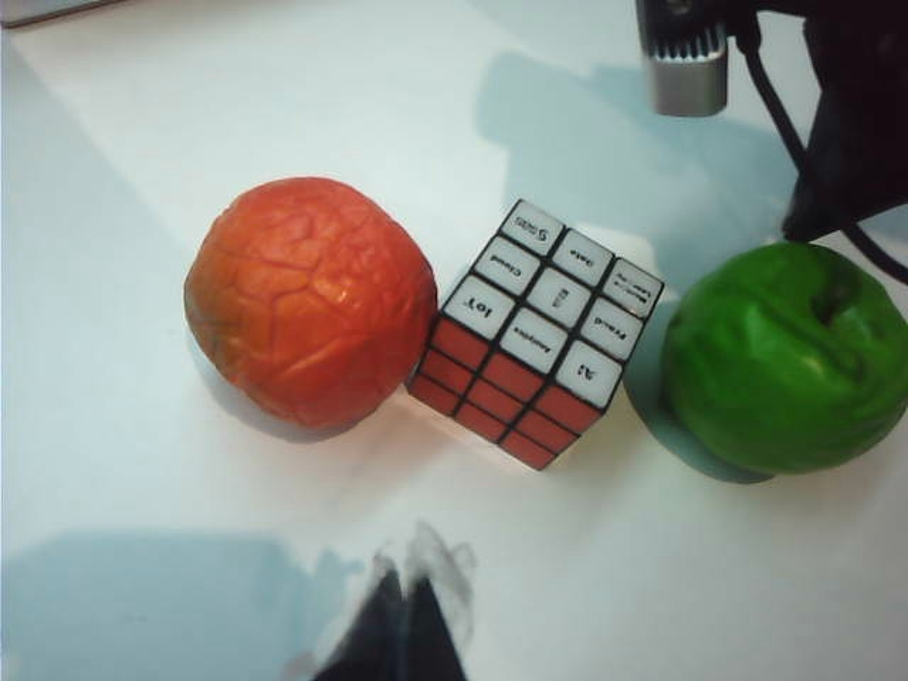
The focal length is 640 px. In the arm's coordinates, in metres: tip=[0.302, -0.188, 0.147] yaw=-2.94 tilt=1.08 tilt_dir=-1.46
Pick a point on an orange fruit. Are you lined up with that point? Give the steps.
Orange fruit: pixel (309, 298)
Going straight down, the gripper lands at: (362, 676)
Error right in the picture ≈ -0.026 m
Error up in the picture ≈ 0.080 m
Picture right, in the arm's axes = (cos(yaw), sin(yaw)) = (cos(-2.94), sin(-2.94)) = (-0.980, -0.200)
Picture up, in the arm's axes = (-sin(yaw), cos(yaw)) = (0.200, -0.980)
Move = error right · picture right + error up · picture up = -0.026 · (-0.980, -0.200) + 0.080 · (0.200, -0.980) = (0.041, -0.073) m
Target = tip + move = (0.302, -0.188) + (0.041, -0.073) = (0.343, -0.261) m
Distance to move = √(0.041² + (-0.073)²) = 0.084 m
Lined up (within 0.02 m)? 0.084 ≥ 0.02, so no
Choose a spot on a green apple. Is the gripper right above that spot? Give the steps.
Green apple: pixel (786, 346)
Going straight down, the gripper lands at: (362, 676)
Error right in the picture ≈ 0.113 m
Error up in the picture ≈ 0.085 m
Picture right, in the arm's axes = (cos(yaw), sin(yaw)) = (cos(-2.94), sin(-2.94)) = (-0.980, -0.200)
Picture up, in the arm's axes = (-sin(yaw), cos(yaw)) = (0.200, -0.980)
Move = error right · picture right + error up · picture up = 0.113 · (-0.980, -0.200) + 0.085 · (0.200, -0.980) = (-0.094, -0.106) m
Target = tip + move = (0.302, -0.188) + (-0.094, -0.106) = (0.208, -0.294) m
Distance to move = √((-0.094)² + (-0.106)²) = 0.142 m
Lined up (within 0.02 m)? 0.142 ≥ 0.02, so no
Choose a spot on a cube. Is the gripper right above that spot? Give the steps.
Cube: pixel (534, 336)
Going straight down, the gripper lands at: (362, 676)
Error right in the picture ≈ 0.039 m
Error up in the picture ≈ 0.085 m
Picture right, in the arm's axes = (cos(yaw), sin(yaw)) = (cos(-2.94), sin(-2.94)) = (-0.980, -0.200)
Picture up, in the arm's axes = (-sin(yaw), cos(yaw)) = (0.200, -0.980)
Move = error right · picture right + error up · picture up = 0.039 · (-0.980, -0.200) + 0.085 · (0.200, -0.980) = (-0.021, -0.091) m
Target = tip + move = (0.302, -0.188) + (-0.021, -0.091) = (0.281, -0.279) m
Distance to move = √((-0.021)² + (-0.091)²) = 0.093 m
Lined up (within 0.02 m)? 0.093 ≥ 0.02, so no
